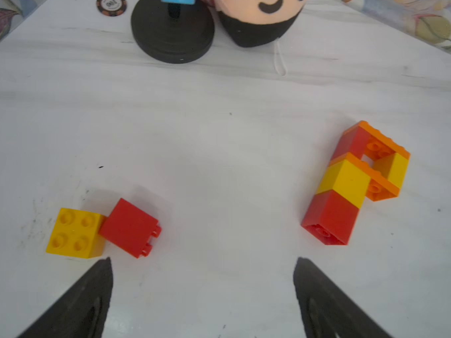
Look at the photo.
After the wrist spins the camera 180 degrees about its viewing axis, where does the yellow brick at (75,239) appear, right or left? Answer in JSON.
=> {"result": "right"}
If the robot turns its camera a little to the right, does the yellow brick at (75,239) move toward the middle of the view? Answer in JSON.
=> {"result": "no"}
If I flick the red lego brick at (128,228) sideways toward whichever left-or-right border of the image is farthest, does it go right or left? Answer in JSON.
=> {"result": "right"}
